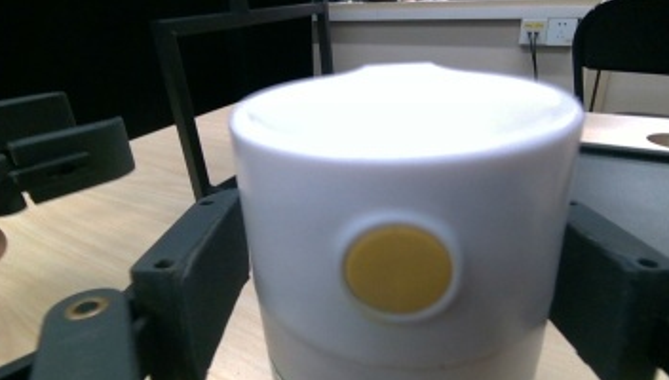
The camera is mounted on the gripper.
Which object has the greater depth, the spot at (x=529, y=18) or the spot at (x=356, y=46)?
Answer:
The spot at (x=356, y=46).
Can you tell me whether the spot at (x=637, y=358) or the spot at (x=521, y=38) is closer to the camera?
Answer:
The spot at (x=637, y=358).
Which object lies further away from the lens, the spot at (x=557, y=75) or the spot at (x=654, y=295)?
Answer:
The spot at (x=557, y=75).
